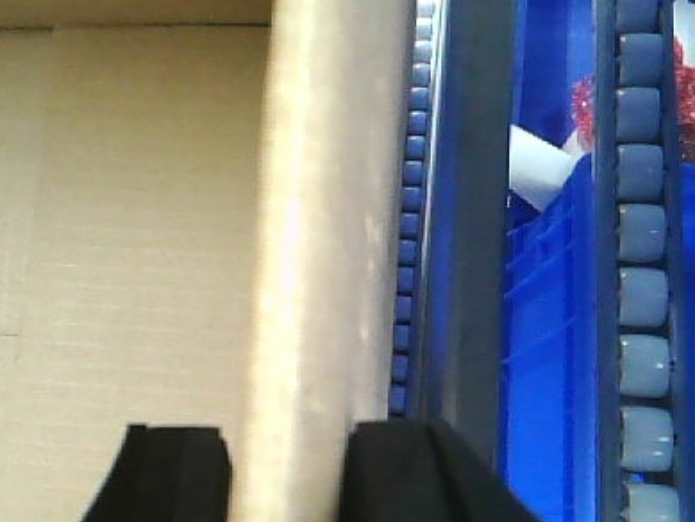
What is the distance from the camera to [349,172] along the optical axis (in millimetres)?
102

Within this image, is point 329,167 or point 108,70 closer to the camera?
point 329,167

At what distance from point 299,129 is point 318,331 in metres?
0.022

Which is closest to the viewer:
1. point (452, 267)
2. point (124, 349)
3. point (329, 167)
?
point (329, 167)

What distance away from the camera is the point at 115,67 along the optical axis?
13.28 inches

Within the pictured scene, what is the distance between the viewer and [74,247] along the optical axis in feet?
1.075

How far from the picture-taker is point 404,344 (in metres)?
0.452

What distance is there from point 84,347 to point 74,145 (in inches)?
3.10

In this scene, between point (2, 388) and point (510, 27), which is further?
point (510, 27)

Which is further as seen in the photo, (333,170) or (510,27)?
(510,27)

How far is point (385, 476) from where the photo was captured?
10.4 centimetres

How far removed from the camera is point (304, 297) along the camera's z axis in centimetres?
9.3

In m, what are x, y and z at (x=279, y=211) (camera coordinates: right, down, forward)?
(-0.007, -0.005, 0.093)

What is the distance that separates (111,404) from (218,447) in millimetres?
219

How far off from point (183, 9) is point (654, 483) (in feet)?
0.973

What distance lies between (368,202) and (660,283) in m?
0.394

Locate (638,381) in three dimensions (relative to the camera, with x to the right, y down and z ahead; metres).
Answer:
(0.141, 0.059, 0.447)

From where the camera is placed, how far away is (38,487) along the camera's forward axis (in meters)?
0.311

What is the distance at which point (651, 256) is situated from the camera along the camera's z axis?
47.8cm

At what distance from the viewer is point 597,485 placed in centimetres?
41.9

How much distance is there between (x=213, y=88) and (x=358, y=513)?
25.7 centimetres

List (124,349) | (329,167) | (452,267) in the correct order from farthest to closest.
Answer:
(452,267)
(124,349)
(329,167)

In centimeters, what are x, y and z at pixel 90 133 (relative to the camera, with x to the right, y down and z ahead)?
(-9.9, -5.0, 33.4)
